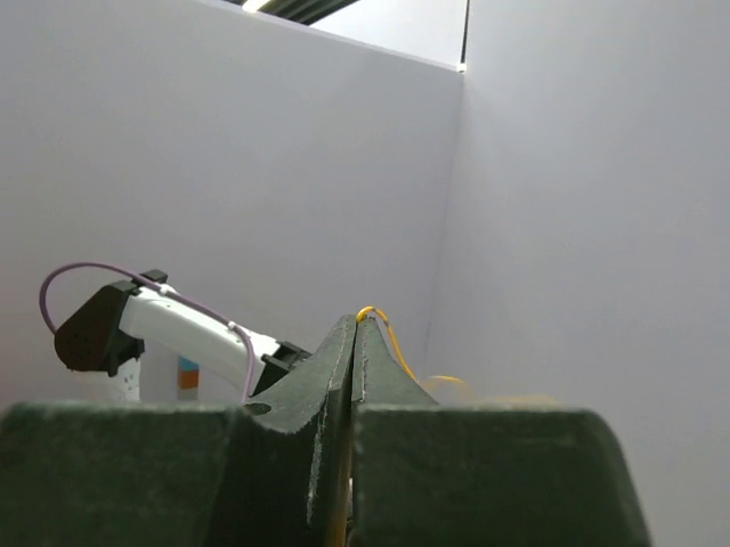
Q: Would you say the surface at 514,121 sits under 200 cm away from the camera?
(a) No (b) Yes
A: (b)
Q: Along the viewing direction, how far away is the surface at 438,352?
(a) 121 cm (b) 61 cm
A: (a)
Q: Tell me if the surface at 548,476 is beyond 6 cm from the camera.
(a) No (b) Yes
A: (a)
Q: Need to know the nearer one: the surface at 487,396 or the surface at 683,354.
(a) the surface at 487,396 (b) the surface at 683,354
A: (b)
Q: Distance of the surface at 486,95 from the lens?
(a) 53 cm (b) 107 cm
A: (b)
Q: Please tell me the depth of the surface at 695,176 as seen from the camera.
(a) 69 cm (b) 131 cm (c) 251 cm (d) 36 cm
A: (a)
Q: What's the as-the-crow-flies distance from the surface at 695,176 to the surface at 514,121?
(a) 77 cm (b) 40 cm
A: (b)
Q: Between the surface at 683,354 and the surface at 487,396, how far is it?
(a) 12 cm (b) 87 cm (c) 45 cm (d) 23 cm
A: (c)
